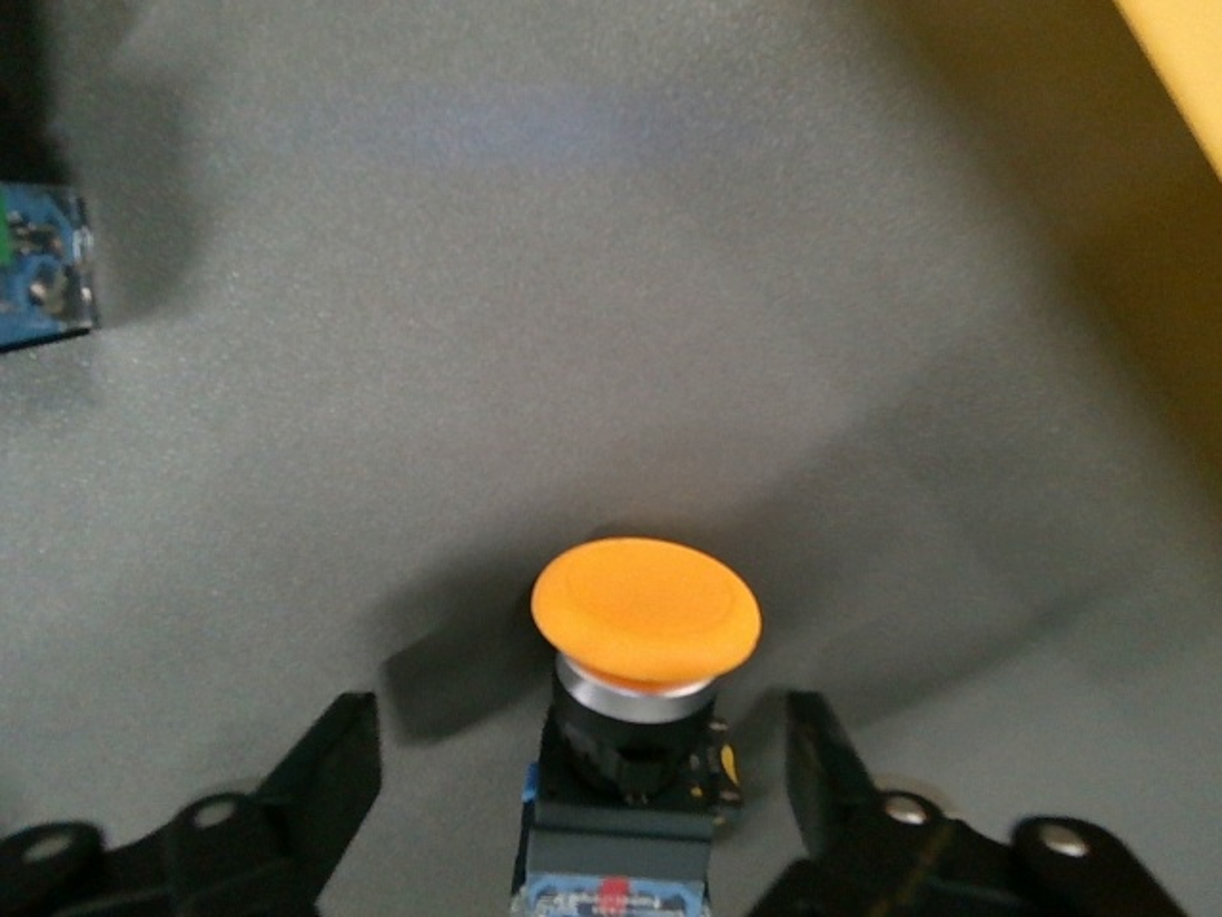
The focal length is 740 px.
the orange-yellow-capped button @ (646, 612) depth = 12.2 cm
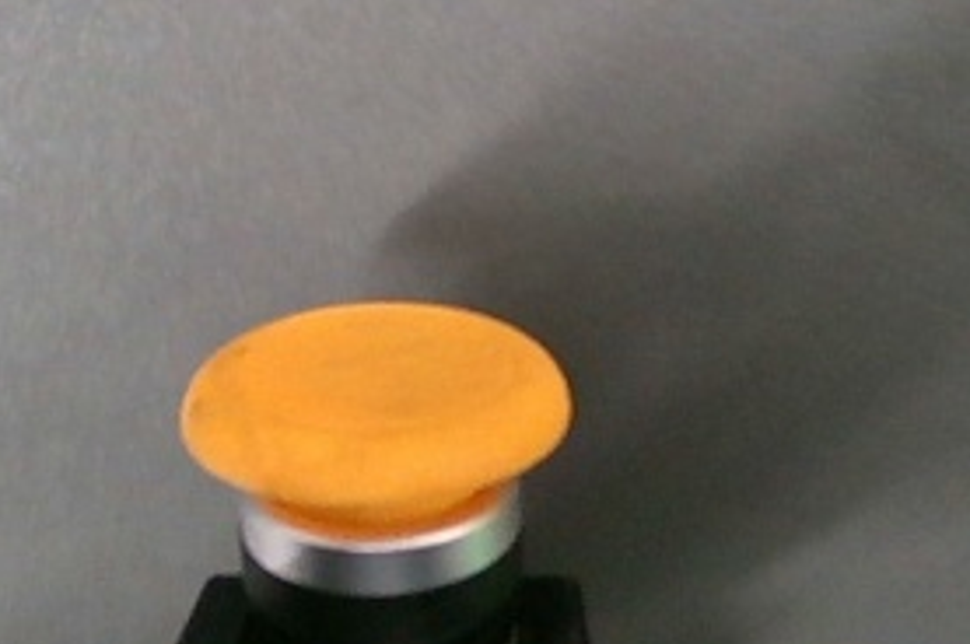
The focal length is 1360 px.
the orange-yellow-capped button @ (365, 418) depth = 12.9 cm
